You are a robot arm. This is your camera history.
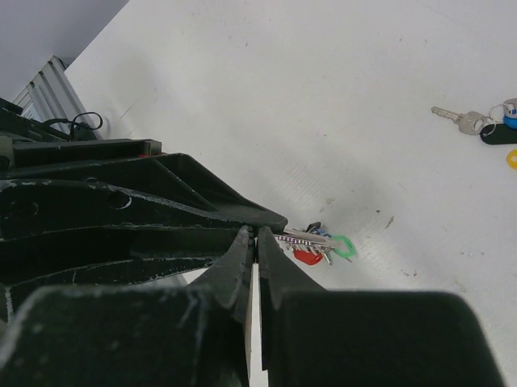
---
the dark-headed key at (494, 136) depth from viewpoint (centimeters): 31.0
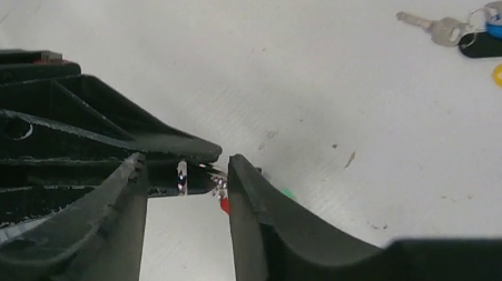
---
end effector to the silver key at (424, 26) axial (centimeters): 20.3
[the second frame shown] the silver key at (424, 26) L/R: right
